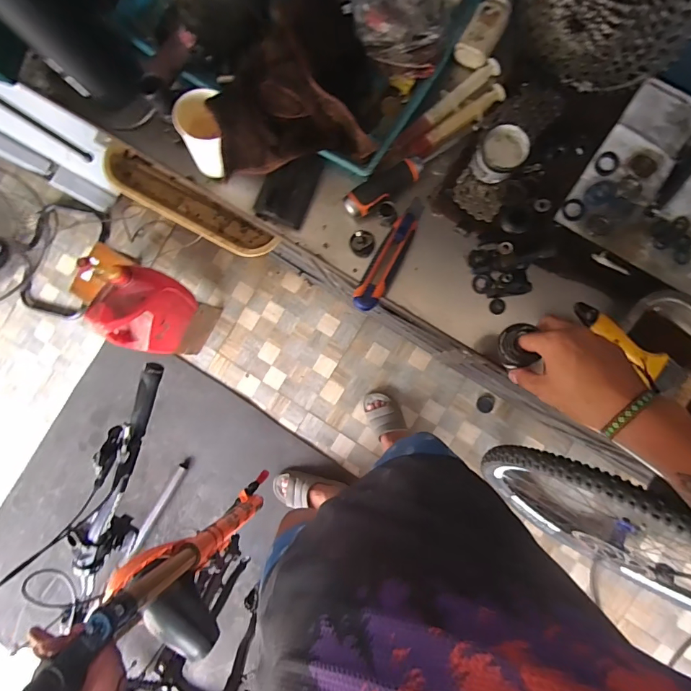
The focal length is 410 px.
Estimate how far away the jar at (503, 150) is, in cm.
51.0
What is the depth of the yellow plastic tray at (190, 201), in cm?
70.7
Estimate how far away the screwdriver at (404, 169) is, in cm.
54.4
